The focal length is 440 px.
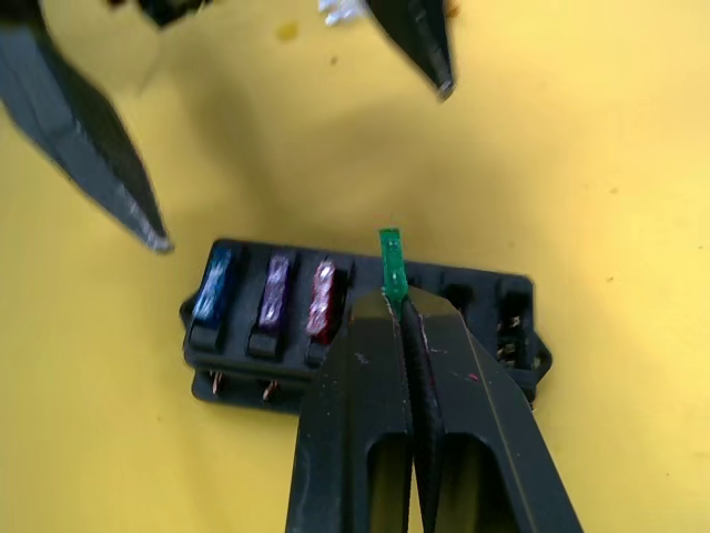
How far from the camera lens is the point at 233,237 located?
149 mm

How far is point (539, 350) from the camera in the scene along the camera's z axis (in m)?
0.13

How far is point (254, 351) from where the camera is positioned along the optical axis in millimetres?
112

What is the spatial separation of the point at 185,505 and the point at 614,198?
0.17 metres

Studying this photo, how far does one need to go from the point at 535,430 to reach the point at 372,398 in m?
0.02

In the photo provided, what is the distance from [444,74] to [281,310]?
0.07 m

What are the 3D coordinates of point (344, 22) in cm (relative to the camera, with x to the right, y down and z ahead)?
(-0.5, -10.5, 19.1)

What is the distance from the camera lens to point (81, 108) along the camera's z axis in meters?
0.10

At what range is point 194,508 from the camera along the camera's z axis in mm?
116

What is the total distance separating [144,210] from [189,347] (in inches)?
1.43

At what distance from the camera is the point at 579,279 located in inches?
5.59

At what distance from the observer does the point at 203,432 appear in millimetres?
124

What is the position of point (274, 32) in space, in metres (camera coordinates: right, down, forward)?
(-0.036, -0.099, 0.189)

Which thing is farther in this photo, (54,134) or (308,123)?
(308,123)

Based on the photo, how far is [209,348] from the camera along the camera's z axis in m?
0.11

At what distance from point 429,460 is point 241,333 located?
6.9cm

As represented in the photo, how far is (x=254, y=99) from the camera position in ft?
0.57

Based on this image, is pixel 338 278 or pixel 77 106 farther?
pixel 338 278

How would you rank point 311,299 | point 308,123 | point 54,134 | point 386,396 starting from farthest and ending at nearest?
point 308,123 → point 311,299 → point 54,134 → point 386,396

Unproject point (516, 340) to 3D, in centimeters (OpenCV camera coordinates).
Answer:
(4.2, 2.1, 11.6)

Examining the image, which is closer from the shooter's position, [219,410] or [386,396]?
[386,396]

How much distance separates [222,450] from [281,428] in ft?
0.06

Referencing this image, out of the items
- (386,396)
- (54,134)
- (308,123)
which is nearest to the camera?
(386,396)
